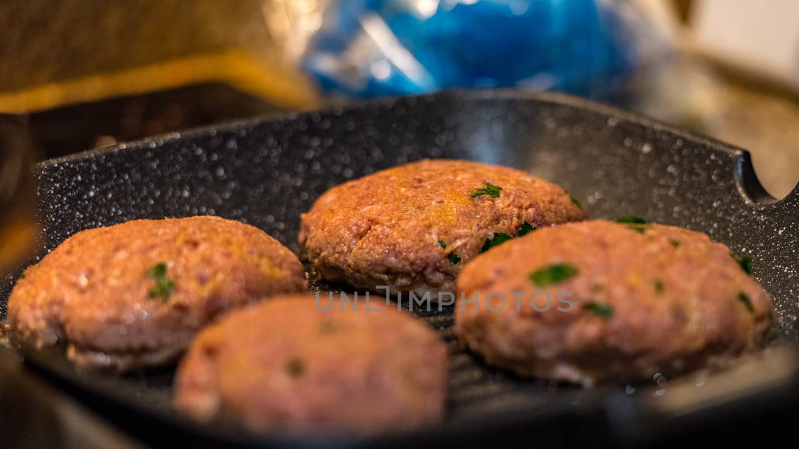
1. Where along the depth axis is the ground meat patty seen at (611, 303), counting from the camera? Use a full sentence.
The scene depth at the ground meat patty seen at (611, 303) is 40.1 cm.
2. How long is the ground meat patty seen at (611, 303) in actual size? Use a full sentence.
Tip to tip, the ground meat patty seen at (611, 303) measures about 10.0 cm.
